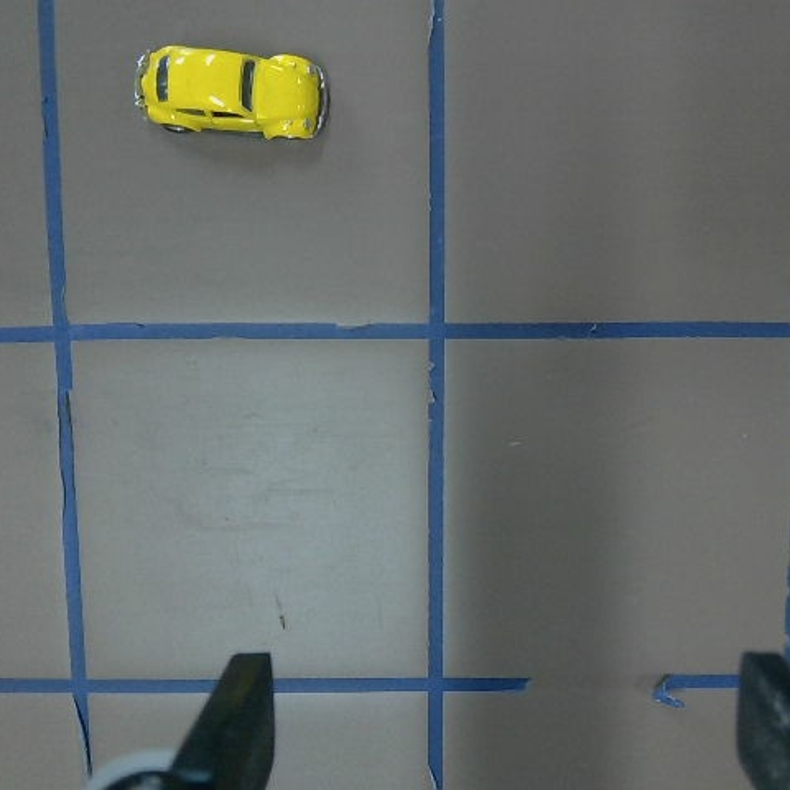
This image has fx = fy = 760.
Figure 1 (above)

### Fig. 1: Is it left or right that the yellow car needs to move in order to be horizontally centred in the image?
right

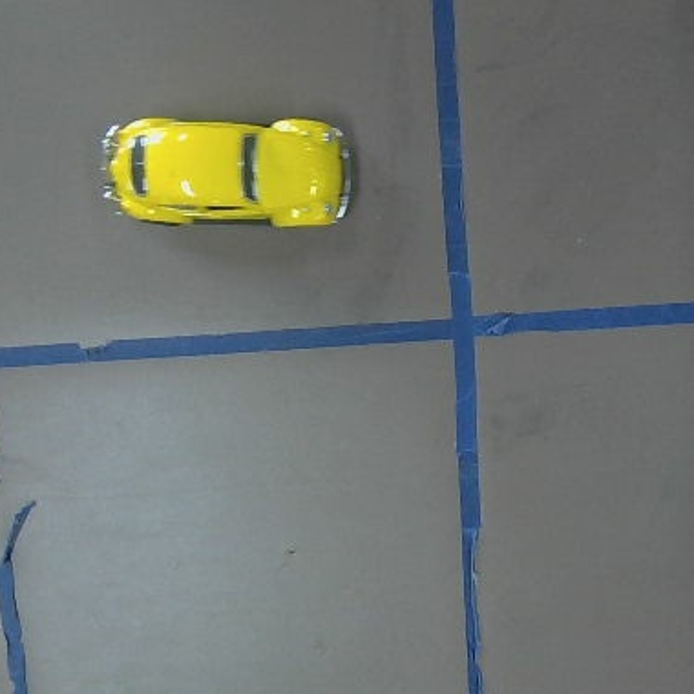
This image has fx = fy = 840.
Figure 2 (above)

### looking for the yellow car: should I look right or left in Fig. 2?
left

